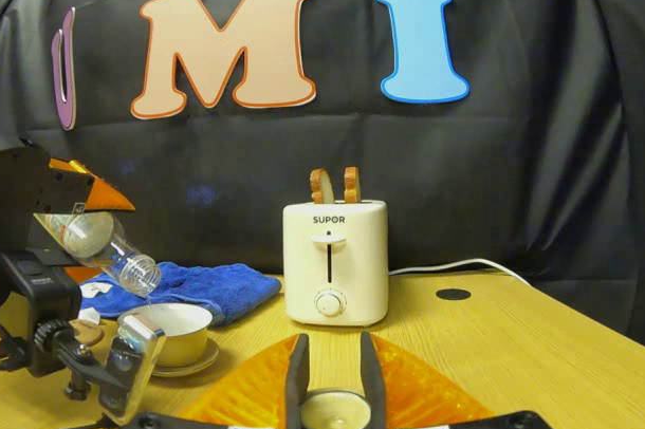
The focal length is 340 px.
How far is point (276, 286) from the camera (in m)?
0.52
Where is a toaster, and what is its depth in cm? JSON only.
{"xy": [335, 263], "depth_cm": 37.7}
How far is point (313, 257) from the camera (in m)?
0.38
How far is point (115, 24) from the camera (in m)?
0.57
